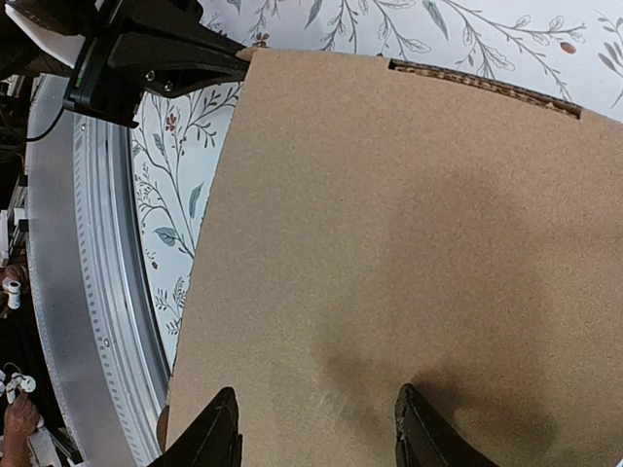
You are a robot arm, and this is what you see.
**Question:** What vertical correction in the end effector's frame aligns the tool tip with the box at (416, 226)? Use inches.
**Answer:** For the arm to point straight at the box at (416, 226), its up/down shift in the gripper frame is 2.0 in up.

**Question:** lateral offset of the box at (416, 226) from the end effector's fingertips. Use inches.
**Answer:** The left/right gap between the gripper fingers and the box at (416, 226) measures 1.1 in to the right.

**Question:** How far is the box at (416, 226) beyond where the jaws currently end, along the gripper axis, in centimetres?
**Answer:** Only counting the approach direction, the box at (416, 226) is forward of the fingertip plane by 2.2 cm.

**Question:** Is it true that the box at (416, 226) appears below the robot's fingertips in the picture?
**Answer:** No.

